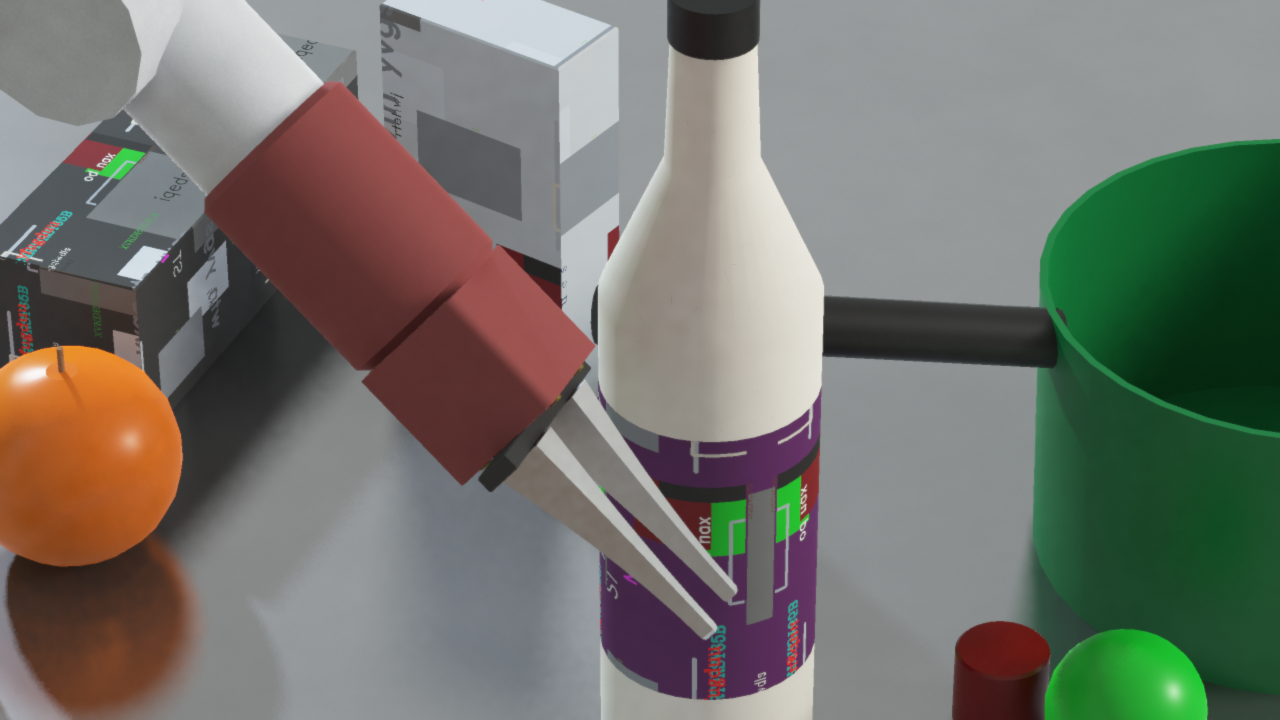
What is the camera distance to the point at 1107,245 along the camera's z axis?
171.2 centimetres

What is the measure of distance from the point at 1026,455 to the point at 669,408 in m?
0.291

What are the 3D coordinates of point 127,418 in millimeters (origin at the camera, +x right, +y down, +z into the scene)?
(-188, 22, 1654)

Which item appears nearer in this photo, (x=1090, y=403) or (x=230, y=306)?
(x=1090, y=403)

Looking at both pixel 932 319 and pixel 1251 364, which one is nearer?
pixel 932 319

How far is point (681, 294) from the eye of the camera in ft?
4.844

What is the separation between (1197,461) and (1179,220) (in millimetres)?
175

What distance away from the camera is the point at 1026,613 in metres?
1.667

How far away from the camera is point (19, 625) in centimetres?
166.1

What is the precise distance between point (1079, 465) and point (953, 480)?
0.113 m

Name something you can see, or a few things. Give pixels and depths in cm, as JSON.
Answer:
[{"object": "bottle", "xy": [715, 398], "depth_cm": 148.9}]

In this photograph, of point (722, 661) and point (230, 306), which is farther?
point (230, 306)

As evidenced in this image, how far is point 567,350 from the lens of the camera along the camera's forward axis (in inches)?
55.93

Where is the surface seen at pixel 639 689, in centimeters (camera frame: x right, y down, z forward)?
(0.0, 11.5, 157.0)

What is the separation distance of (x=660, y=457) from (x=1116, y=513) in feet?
0.657

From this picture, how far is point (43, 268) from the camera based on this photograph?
5.678 feet

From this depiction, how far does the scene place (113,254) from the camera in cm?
173.8

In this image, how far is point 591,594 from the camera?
167.6cm
